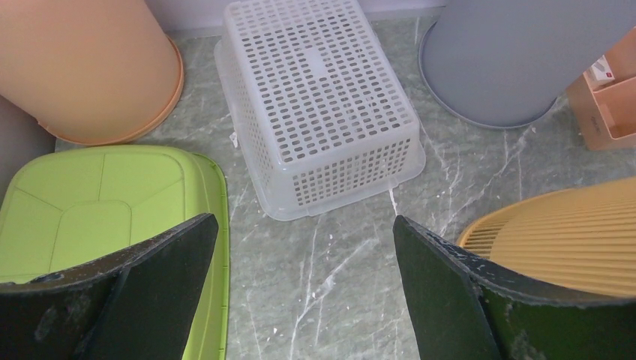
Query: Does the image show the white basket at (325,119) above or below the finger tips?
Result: above
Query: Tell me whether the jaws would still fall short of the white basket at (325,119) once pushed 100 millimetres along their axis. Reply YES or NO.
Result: YES
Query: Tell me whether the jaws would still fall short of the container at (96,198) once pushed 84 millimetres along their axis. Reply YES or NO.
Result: YES
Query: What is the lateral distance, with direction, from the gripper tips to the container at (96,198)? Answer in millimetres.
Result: 266 millimetres to the left
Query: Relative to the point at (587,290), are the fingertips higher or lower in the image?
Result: higher
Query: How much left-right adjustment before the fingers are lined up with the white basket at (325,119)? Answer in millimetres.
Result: 15 millimetres to the right
